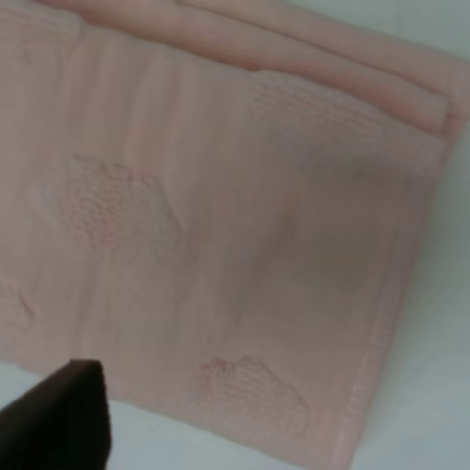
How far apart are the jaw tips and the pink towel at pixel <211, 225>? A rough figure will do.
=> 7 centimetres.
